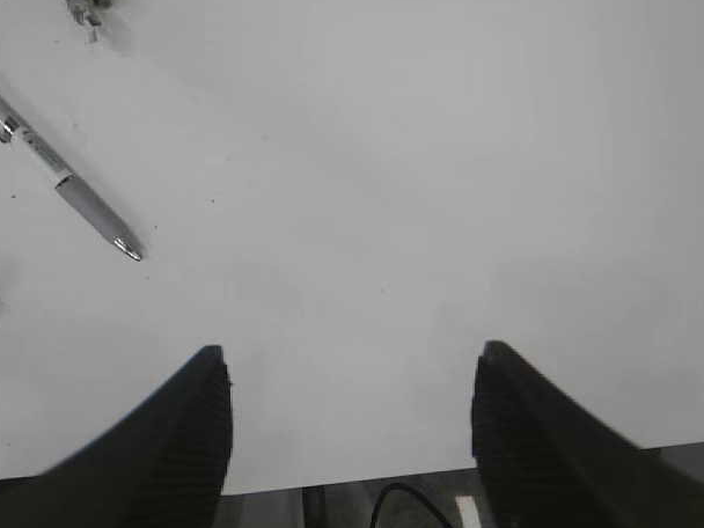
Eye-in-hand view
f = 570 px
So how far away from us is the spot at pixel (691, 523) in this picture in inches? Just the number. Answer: 2.4
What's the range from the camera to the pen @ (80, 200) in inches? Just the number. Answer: 11.7
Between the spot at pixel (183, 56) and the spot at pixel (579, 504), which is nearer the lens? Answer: spot at pixel (579, 504)
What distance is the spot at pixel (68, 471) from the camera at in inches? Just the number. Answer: 3.0
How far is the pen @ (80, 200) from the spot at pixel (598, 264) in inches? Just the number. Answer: 11.3
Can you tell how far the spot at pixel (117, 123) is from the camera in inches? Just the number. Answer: 11.9
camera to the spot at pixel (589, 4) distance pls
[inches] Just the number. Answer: 12.0
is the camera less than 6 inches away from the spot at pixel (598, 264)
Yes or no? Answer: no
